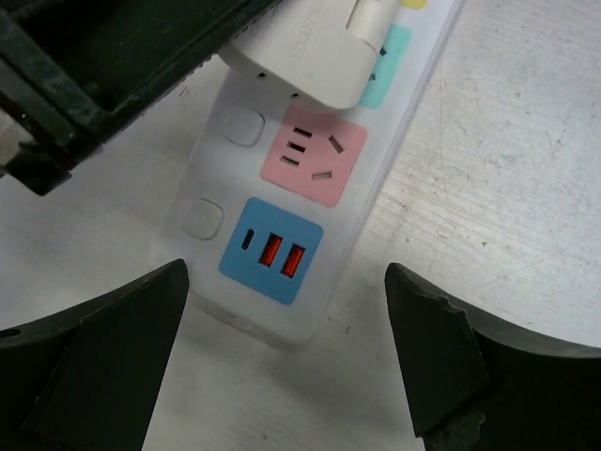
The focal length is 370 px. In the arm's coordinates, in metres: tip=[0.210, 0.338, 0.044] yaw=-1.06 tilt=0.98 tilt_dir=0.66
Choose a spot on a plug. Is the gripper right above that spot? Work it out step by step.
Plug: at (310, 48)
Going straight down, the gripper lands at: (288, 271)
Error right in the image ≈ 0.017 m
Error up in the image ≈ 0.069 m
Image right, in the arm's axes = (cos(yaw), sin(yaw)) = (cos(-1.06), sin(-1.06)) = (0.489, -0.872)
Image up, in the arm's axes = (-sin(yaw), cos(yaw)) = (0.872, 0.489)
Move = error right × image right + error up × image up = 0.017 × (0.489, -0.872) + 0.069 × (0.872, 0.489) = (0.068, 0.019) m
Goal = tip + move = (0.210, 0.338) + (0.068, 0.019) = (0.278, 0.357) m
Length of the move = √(0.068² + 0.019²) = 0.071 m
Lined up (within 0.02 m)? 0.071 ≥ 0.02, so no
